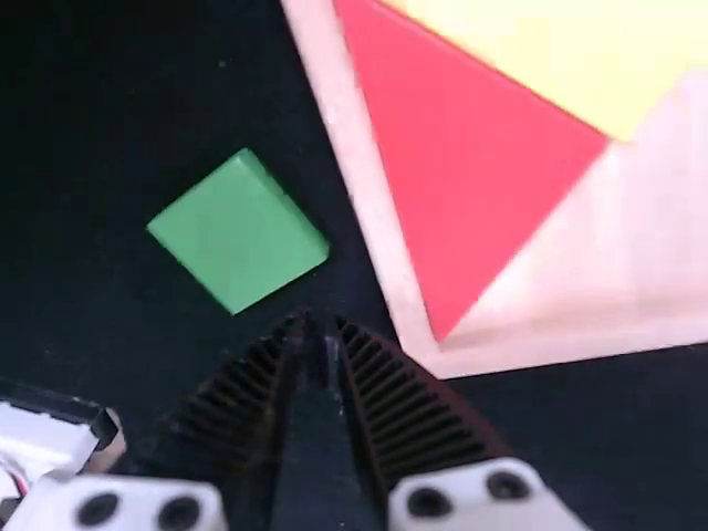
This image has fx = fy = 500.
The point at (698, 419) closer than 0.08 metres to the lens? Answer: no
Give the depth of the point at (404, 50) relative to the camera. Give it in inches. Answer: 4 inches
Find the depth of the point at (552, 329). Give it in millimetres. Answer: 150 millimetres
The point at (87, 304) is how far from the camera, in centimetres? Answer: 16 centimetres
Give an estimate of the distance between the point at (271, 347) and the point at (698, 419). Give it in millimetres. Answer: 151 millimetres
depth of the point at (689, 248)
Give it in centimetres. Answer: 13 centimetres
